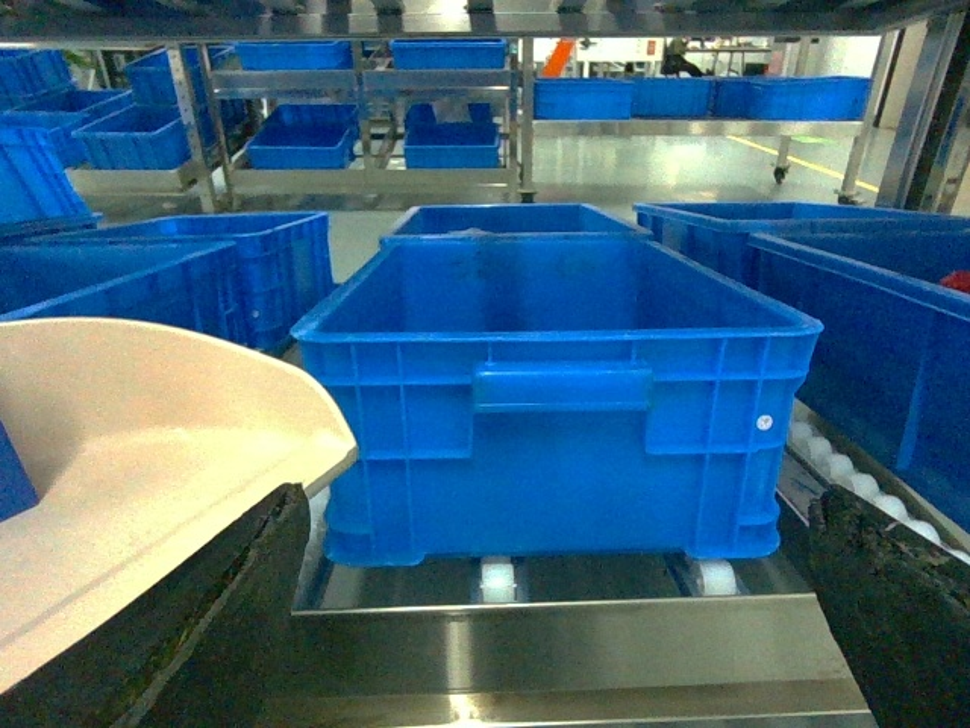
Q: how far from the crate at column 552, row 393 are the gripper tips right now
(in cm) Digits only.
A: 24.5
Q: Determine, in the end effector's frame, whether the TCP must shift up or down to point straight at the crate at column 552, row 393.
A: down
